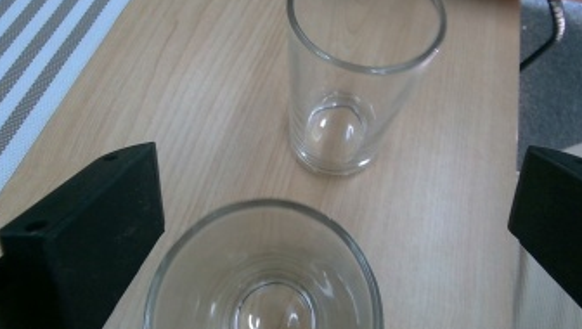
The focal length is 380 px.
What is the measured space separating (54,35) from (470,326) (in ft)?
1.092

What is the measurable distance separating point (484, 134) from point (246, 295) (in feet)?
0.599

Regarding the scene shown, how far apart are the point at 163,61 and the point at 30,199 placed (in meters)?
0.121

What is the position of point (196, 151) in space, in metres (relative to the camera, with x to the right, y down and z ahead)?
(-0.060, -0.008, 0.240)

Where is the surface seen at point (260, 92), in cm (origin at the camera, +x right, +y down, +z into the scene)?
(-2.1, -5.0, 25.8)

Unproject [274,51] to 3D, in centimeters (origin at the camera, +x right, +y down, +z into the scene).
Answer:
(-1.2, -8.3, 27.2)

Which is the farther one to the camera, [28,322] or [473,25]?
[473,25]

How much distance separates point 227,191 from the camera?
22.9cm

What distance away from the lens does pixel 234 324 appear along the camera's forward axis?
19.7 cm

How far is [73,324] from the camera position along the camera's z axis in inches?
2.55

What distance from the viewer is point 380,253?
21.5 centimetres

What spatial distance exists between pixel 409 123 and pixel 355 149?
7.1 centimetres

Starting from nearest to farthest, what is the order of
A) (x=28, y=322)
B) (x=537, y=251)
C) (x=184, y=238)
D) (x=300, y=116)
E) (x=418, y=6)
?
(x=28, y=322), (x=537, y=251), (x=184, y=238), (x=418, y=6), (x=300, y=116)

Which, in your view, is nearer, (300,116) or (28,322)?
(28,322)

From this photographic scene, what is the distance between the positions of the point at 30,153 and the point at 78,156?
0.030 m

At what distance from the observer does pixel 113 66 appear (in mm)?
265

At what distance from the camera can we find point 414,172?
9.28 inches

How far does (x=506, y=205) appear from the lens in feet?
0.748

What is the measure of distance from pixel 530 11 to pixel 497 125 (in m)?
1.139

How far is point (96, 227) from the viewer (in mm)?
69

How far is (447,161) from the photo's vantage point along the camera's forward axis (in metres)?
0.239

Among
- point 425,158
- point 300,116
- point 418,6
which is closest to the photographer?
point 418,6

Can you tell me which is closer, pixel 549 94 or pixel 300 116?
pixel 300 116
